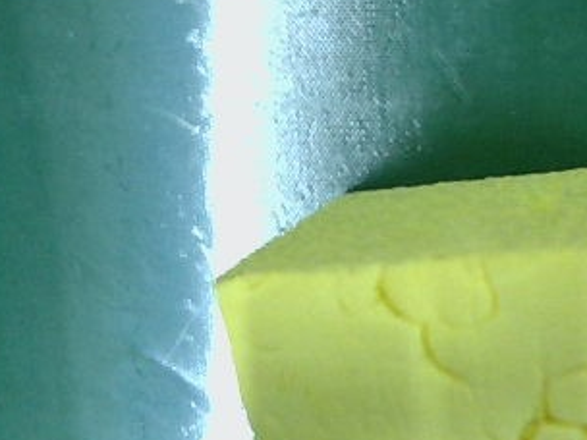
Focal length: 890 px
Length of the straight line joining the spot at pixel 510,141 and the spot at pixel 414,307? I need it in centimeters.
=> About 6.6 centimeters apart.
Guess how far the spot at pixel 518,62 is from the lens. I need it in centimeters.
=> The depth is 16.9 centimeters.
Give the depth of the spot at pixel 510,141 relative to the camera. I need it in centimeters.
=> It's roughly 17.3 centimeters from the lens.
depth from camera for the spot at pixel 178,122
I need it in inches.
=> It's 7.9 inches away.
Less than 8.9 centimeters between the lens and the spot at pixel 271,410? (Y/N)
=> N
